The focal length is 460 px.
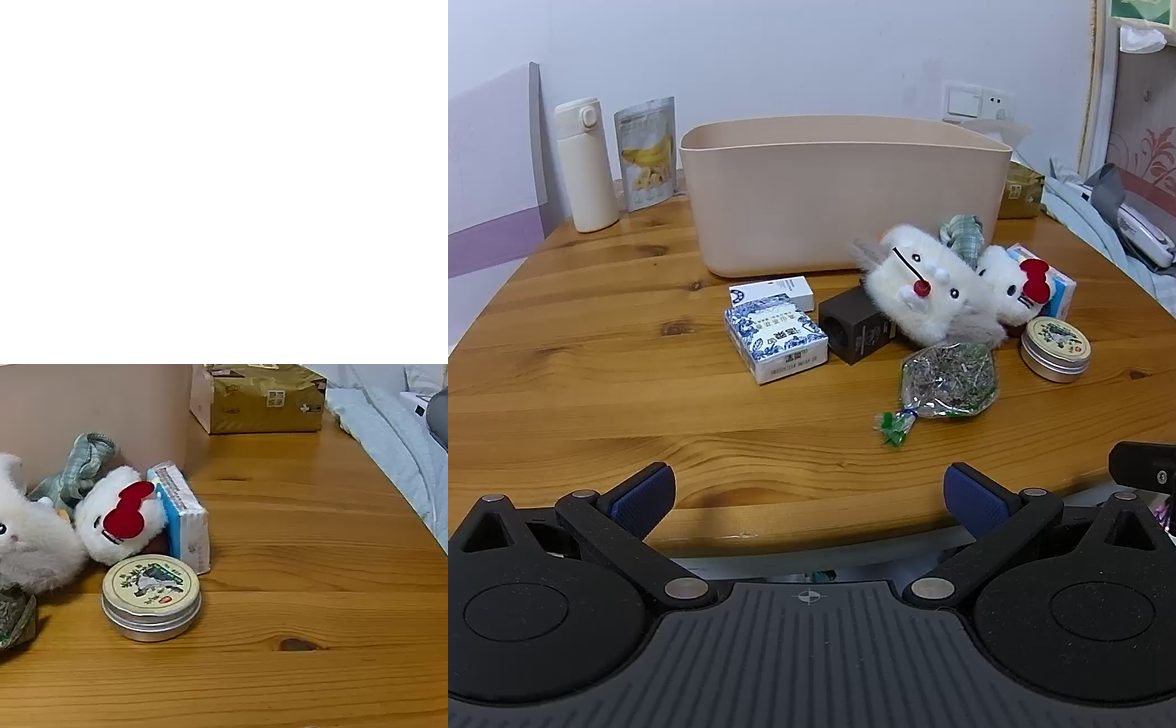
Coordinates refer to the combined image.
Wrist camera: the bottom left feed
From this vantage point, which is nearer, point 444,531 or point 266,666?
point 266,666

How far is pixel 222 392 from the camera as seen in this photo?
0.458 meters

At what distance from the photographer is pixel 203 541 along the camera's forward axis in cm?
27.4

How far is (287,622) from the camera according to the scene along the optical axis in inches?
10.24

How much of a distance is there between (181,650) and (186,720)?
0.144 feet

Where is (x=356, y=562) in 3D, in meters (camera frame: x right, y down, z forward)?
(0.093, 0.009, 0.316)

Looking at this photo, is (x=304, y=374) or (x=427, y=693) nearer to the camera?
(x=427, y=693)

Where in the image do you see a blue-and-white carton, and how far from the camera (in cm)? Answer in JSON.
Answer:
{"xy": [184, 514], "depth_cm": 25.9}

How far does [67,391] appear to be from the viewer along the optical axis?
0.986 feet

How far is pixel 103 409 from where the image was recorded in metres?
0.316

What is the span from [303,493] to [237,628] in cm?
17.7

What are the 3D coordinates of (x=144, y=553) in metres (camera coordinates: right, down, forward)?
(-0.046, 0.004, 0.269)

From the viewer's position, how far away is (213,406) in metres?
0.465

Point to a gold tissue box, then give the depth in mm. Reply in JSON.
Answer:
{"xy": [260, 397], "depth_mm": 471}

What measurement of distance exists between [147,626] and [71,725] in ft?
0.210

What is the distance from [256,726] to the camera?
0.660ft

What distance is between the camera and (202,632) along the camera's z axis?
0.248m

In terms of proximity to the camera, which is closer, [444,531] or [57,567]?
[57,567]

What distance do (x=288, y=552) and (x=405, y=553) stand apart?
0.093 meters

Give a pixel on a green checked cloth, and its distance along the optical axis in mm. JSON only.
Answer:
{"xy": [83, 468], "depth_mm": 279}
